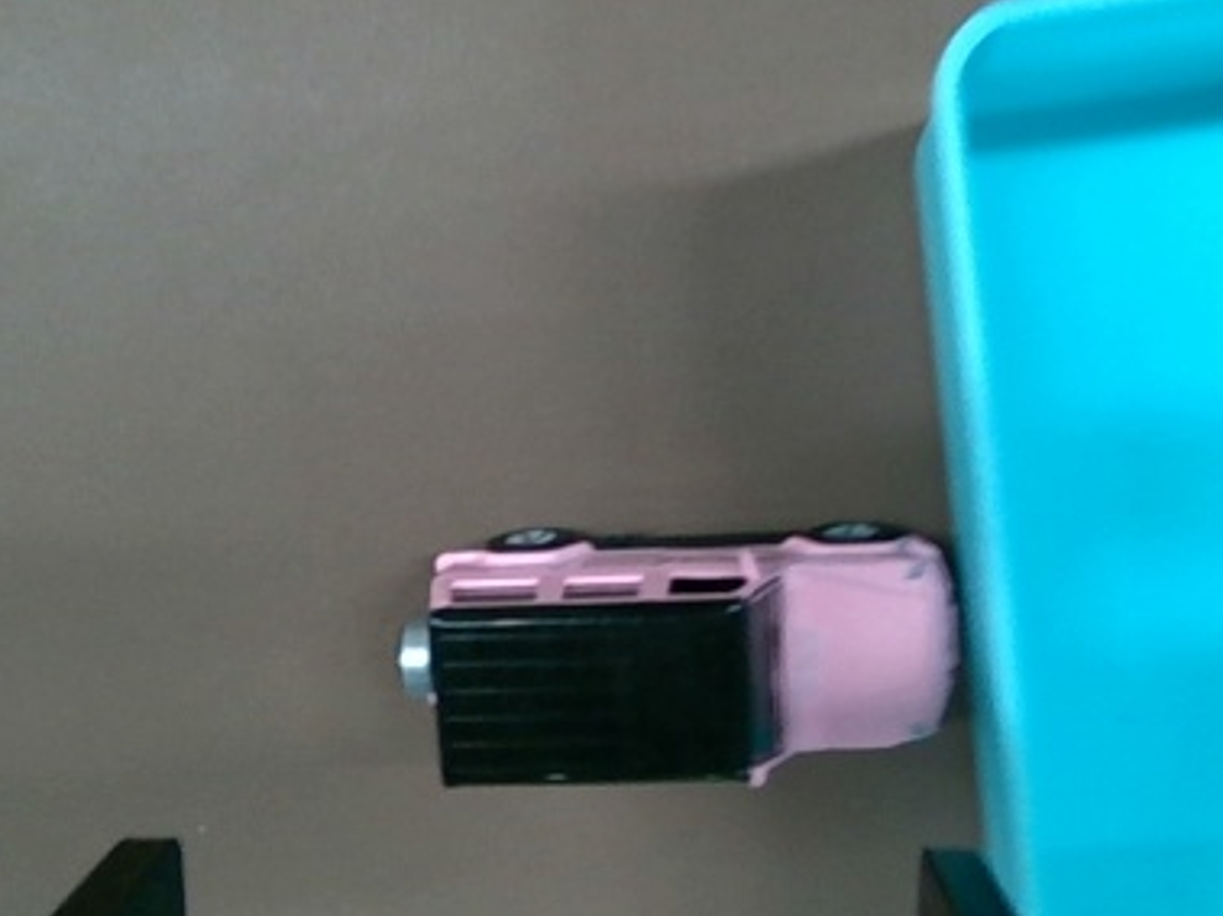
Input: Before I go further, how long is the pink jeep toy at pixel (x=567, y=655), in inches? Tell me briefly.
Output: around 5.1 inches
